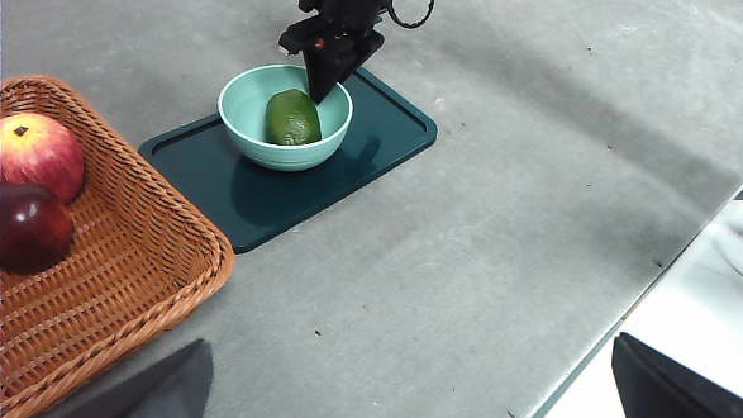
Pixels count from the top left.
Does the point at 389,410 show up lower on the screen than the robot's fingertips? Yes
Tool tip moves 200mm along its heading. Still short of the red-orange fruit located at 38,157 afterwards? Yes
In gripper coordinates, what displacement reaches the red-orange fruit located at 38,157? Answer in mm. Left by 286mm / down by 43mm / forward by 321mm
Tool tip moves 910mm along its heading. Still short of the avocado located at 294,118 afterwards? No
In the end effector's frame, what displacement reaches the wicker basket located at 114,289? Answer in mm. Left by 229mm / down by 137mm / forward by 286mm
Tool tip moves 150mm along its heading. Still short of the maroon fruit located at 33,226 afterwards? Yes
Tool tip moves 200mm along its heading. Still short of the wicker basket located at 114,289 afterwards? Yes
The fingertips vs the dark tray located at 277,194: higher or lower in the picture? Lower
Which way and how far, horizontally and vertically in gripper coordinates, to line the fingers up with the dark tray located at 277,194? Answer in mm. Left by 128mm / down by 100mm
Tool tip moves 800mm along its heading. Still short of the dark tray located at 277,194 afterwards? No
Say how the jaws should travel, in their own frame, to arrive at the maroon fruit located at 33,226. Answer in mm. Left by 272mm / down by 82mm / forward by 276mm
